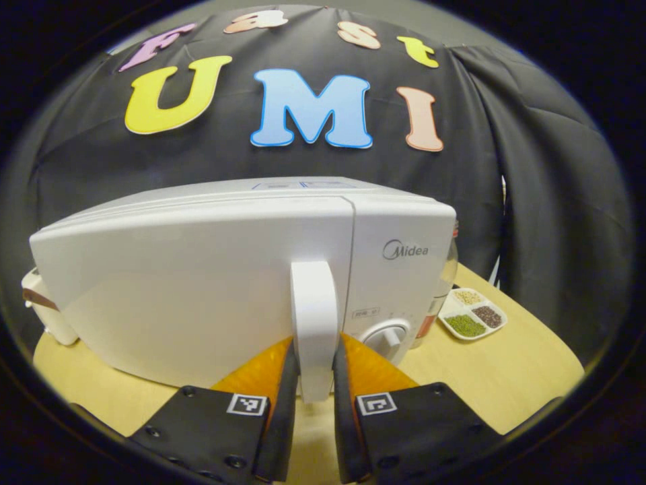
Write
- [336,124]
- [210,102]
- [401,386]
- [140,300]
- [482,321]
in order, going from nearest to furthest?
[401,386]
[140,300]
[482,321]
[210,102]
[336,124]

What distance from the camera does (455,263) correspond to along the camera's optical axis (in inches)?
8.75

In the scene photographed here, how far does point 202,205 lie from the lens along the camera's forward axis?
106mm

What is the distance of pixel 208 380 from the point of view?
0.144 metres

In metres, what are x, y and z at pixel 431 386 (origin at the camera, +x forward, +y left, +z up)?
(0.061, -0.047, -0.068)

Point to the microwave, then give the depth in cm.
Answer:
(204, 283), 10.9 cm

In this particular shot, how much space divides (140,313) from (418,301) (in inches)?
8.34

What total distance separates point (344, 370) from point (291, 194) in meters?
0.119

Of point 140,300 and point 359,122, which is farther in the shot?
point 359,122

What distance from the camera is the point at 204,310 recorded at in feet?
0.380

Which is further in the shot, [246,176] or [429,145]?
[429,145]

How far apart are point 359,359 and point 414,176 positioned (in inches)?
29.55

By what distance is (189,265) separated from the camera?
103mm

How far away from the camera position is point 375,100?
56.0 centimetres

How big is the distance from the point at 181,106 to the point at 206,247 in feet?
2.076

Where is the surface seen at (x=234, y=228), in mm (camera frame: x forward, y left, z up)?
(101, 44, 8)

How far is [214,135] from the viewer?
0.485m

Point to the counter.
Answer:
(488,370)

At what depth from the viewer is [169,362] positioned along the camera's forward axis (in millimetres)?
133
